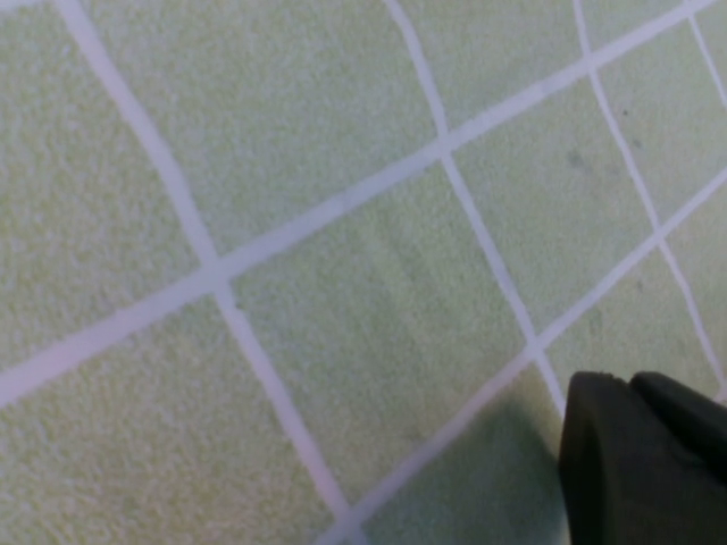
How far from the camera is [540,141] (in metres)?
0.130

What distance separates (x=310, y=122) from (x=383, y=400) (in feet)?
0.140

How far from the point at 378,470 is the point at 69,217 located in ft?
0.179

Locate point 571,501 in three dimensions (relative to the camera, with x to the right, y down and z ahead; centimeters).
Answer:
(3.4, 3.5, 10.9)

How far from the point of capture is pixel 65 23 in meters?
0.084

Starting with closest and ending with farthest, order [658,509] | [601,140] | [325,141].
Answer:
1. [658,509]
2. [325,141]
3. [601,140]

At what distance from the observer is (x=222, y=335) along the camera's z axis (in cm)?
9.0

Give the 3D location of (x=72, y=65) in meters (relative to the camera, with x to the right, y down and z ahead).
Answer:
(-0.035, -0.026, 0.084)

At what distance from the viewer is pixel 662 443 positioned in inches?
3.63

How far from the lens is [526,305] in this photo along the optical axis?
12.3cm

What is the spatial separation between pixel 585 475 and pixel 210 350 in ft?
0.188

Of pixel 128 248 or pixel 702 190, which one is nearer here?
pixel 128 248

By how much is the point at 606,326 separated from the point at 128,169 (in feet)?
0.307

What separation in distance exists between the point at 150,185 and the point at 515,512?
0.077m

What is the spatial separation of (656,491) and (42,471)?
2.74 inches

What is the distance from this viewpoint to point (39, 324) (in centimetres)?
7.8

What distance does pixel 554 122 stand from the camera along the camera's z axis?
0.437 feet

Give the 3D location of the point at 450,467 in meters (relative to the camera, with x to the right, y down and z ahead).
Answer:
(0.014, 0.029, 0.108)

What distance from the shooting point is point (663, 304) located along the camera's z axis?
0.146 metres

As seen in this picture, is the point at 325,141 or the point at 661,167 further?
the point at 661,167

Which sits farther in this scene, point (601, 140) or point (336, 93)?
point (601, 140)

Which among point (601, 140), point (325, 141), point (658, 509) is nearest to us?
point (658, 509)

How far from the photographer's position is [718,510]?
0.078 m
